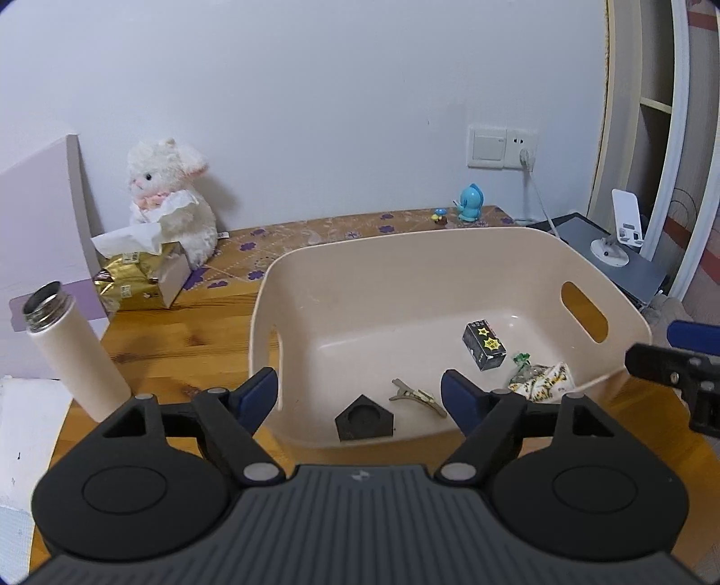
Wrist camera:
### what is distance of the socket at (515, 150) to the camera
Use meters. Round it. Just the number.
0.61

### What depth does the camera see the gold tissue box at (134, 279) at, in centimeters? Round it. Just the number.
41

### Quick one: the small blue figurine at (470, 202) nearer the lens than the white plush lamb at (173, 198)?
no

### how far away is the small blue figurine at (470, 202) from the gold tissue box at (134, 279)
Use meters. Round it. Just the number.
0.58

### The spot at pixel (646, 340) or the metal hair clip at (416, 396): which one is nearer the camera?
spot at pixel (646, 340)

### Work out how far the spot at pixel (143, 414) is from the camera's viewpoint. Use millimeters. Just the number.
79

